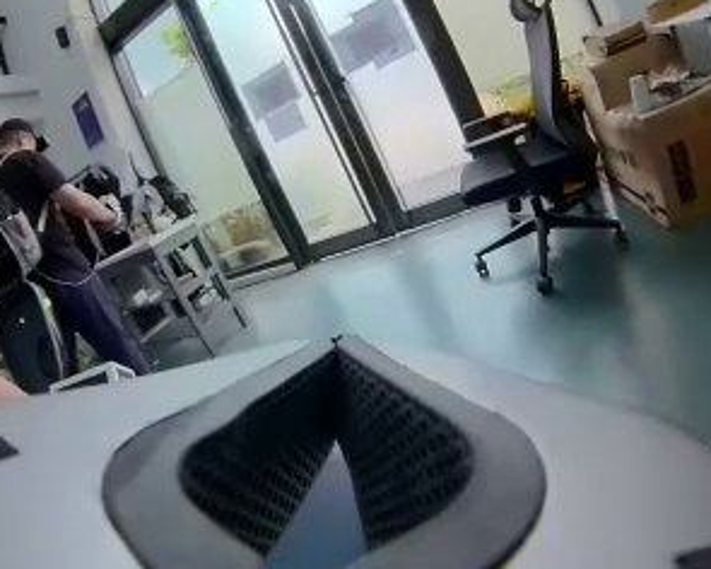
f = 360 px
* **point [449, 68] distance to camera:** 77.1 in
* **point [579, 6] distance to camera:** 63.0 in
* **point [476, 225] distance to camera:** 87.2 in
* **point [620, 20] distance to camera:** 51.9 in
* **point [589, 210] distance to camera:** 65.1 in
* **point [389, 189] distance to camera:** 99.1 in
